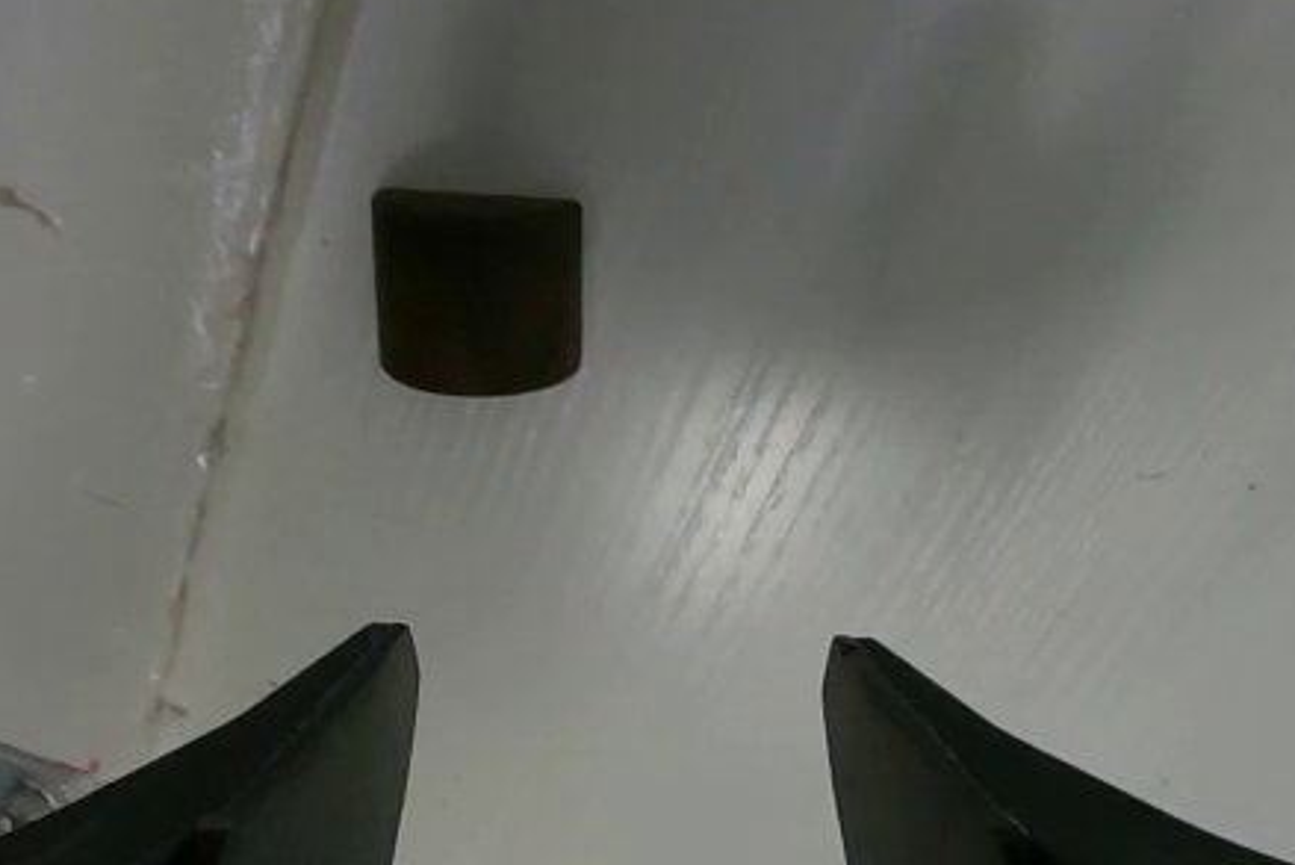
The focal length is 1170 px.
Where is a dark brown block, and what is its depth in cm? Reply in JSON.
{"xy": [479, 270], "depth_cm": 17.8}
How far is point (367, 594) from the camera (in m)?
0.224
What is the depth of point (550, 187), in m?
0.185
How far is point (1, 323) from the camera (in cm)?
20.0
